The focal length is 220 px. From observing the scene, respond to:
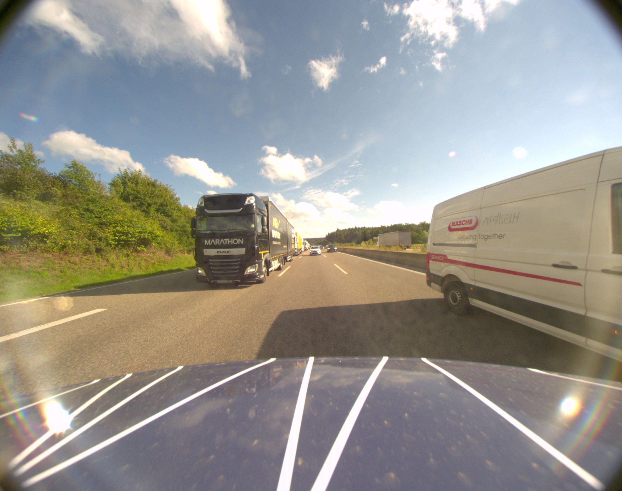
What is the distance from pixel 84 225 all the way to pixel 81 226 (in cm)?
16

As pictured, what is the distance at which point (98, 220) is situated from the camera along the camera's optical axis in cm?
1730

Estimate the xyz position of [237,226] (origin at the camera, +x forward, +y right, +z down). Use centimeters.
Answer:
(1013, -348, -100)

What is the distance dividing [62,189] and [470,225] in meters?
27.9

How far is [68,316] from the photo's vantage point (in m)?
5.77

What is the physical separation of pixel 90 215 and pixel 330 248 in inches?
1433

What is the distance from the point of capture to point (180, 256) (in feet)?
81.1

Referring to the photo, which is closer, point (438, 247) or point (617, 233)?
point (617, 233)

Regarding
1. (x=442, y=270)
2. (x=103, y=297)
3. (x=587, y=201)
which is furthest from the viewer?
(x=103, y=297)

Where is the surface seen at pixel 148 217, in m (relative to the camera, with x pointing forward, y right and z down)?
(25.48, -19.04, -3.61)

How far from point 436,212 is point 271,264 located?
739 cm

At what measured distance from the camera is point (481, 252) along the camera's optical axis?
12.6ft

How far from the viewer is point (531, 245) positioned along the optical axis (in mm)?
3247

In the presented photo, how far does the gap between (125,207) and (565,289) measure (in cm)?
3018

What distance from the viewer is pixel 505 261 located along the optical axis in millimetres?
3413

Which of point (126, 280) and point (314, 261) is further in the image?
point (314, 261)

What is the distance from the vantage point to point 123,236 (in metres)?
17.5

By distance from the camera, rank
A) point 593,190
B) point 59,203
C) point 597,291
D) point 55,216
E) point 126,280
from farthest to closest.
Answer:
1. point 59,203
2. point 55,216
3. point 126,280
4. point 593,190
5. point 597,291

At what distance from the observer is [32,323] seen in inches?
209

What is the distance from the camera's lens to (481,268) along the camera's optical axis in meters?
3.78

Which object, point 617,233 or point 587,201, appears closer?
point 587,201

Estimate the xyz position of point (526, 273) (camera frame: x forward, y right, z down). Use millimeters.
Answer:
(2998, 2936, 348)

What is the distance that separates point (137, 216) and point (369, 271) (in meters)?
23.4
